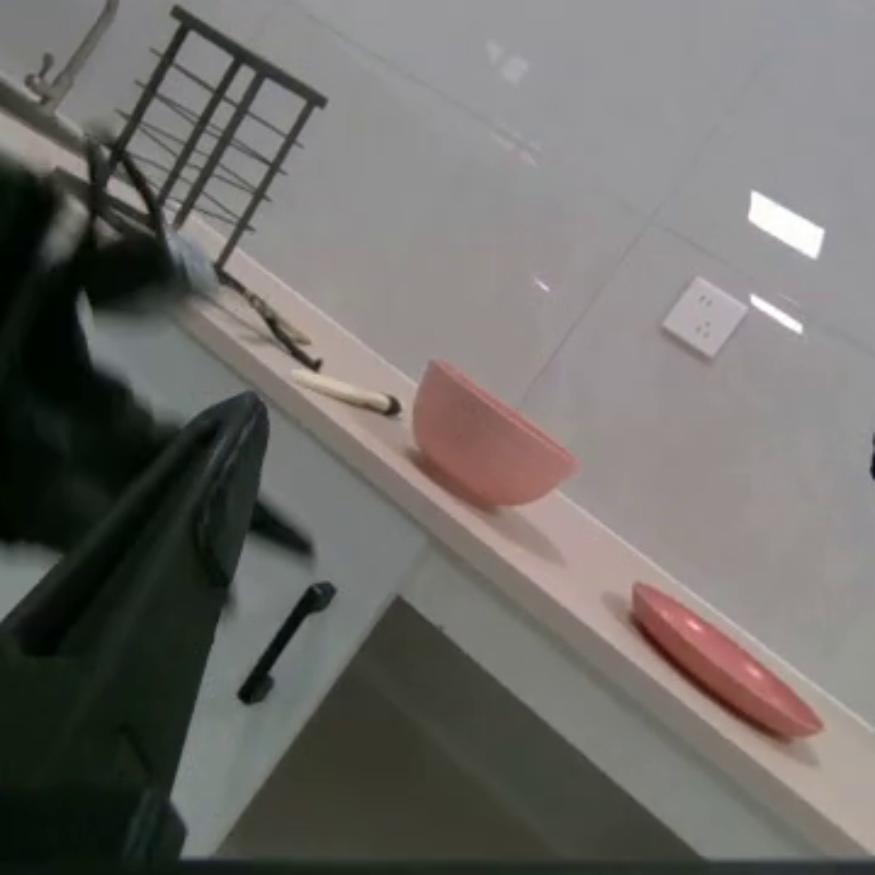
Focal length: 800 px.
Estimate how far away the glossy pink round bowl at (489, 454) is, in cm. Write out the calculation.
Real size: about 12.3 cm
Opposite edges: (415, 401), (545, 495)
Size in the image = sqrt((545 - 415)^2 + (495 - 401)^2) = 160 px
Distance = focal length * real size / size in the image = 800 * 12.3 / 160 = 61.5 cm
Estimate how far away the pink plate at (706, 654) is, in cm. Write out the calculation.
Real size: about 15.2 cm
Opposite edges: (632, 595), (807, 735)
Size in the image = sqrt((807 - 632)^2 + (735 - 595)^2) = 224 px
Distance = focal length * real size / size in the image = 800 * 15.2 / 224 = 54.3 cm
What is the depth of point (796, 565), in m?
1.010
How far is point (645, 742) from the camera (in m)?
0.468
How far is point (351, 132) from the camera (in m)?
1.293
